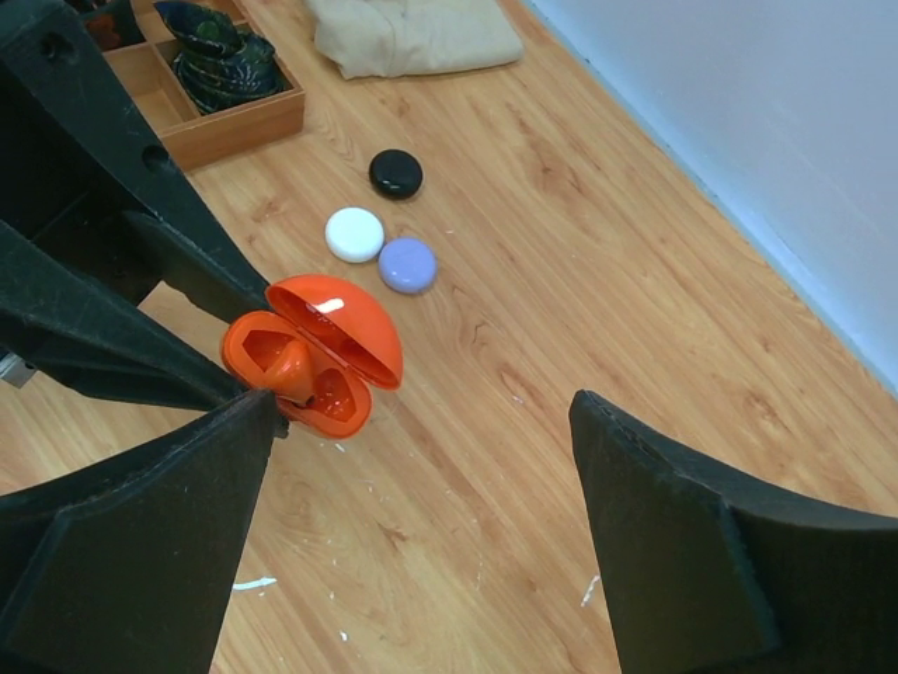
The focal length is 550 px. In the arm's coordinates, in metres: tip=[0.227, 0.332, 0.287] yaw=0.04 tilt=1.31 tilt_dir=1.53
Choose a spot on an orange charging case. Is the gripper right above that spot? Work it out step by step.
Orange charging case: pixel (329, 340)
Spot straight below the gripper: (332, 514)
Error right in the picture ≈ -0.026 m
Error up in the picture ≈ 0.020 m
Picture right, in the arm's axes = (cos(yaw), sin(yaw)) = (cos(0.04), sin(0.04)) = (0.999, 0.040)
Picture up, in the arm's axes = (-sin(yaw), cos(yaw)) = (-0.040, 0.999)
Move = error right · picture right + error up · picture up = -0.026 · (0.999, 0.040) + 0.020 · (-0.040, 0.999) = (-0.027, 0.019) m
New position = tip + move = (0.227, 0.332) + (-0.027, 0.019) = (0.200, 0.351) m
Distance to move = √((-0.027)² + 0.019²) = 0.033 m
Lined up (within 0.02 m)? 0.033 ≥ 0.02, so no
